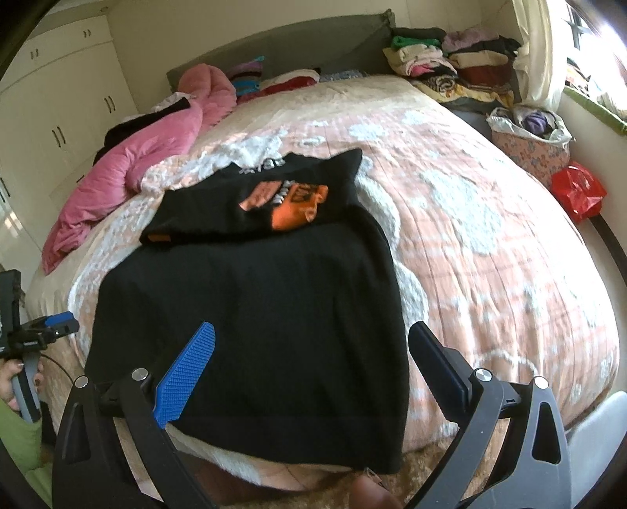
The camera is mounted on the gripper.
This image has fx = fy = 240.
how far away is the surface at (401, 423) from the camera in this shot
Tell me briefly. Somewhere near 0.136 metres.
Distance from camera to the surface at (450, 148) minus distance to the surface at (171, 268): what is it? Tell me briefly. 0.104 metres farther.
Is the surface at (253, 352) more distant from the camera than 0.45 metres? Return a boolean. false
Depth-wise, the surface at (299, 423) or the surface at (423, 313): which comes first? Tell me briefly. I'd say the surface at (299, 423).
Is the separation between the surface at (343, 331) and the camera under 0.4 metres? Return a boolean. true
